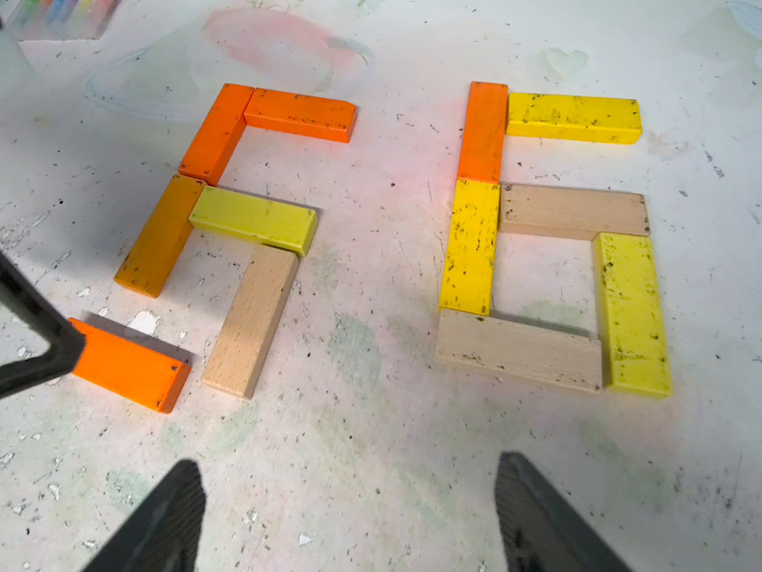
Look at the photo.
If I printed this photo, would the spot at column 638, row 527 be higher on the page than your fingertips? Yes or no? no
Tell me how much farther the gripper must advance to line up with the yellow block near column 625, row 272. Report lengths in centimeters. 16.0 centimeters
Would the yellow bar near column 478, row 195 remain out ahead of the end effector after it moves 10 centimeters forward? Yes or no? yes
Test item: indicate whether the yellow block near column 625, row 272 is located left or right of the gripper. right
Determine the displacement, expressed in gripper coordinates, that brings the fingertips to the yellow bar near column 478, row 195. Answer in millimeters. right by 94 millimeters, down by 24 millimeters, forward by 210 millimeters
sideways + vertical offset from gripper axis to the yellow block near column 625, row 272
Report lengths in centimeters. right by 17.2 centimeters, down by 5.0 centimeters
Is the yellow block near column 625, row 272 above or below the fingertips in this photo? above
